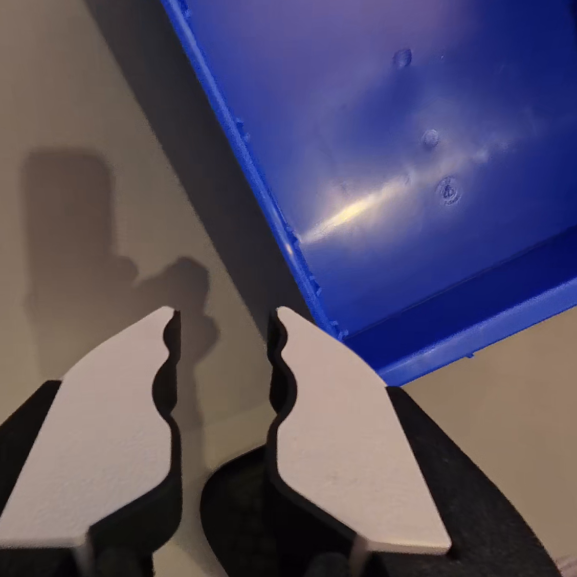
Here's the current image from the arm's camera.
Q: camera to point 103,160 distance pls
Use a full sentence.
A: The distance between the lens and point 103,160 is 23.2 cm.
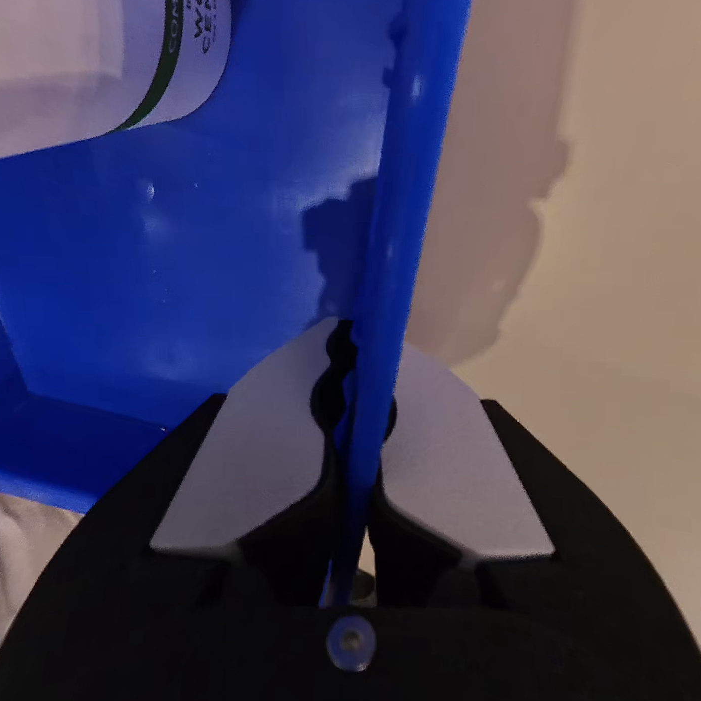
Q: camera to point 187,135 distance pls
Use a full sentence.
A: The distance between the lens and point 187,135 is 14.4 cm.
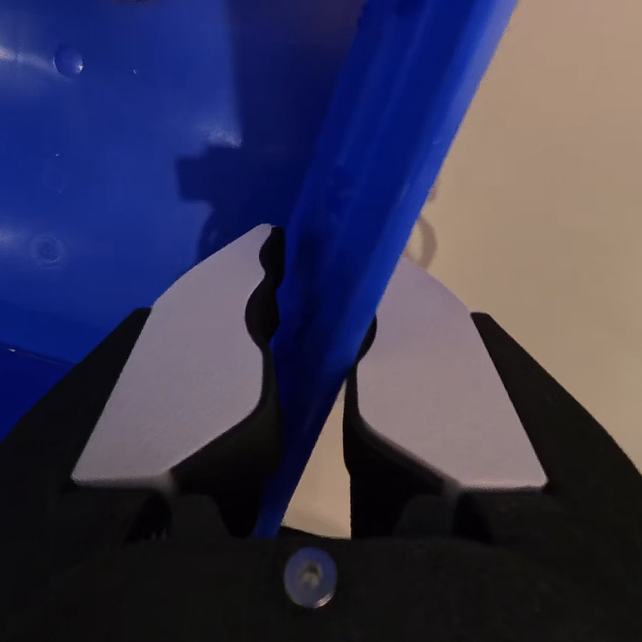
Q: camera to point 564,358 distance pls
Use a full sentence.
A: The distance between the lens and point 564,358 is 20.6 cm.
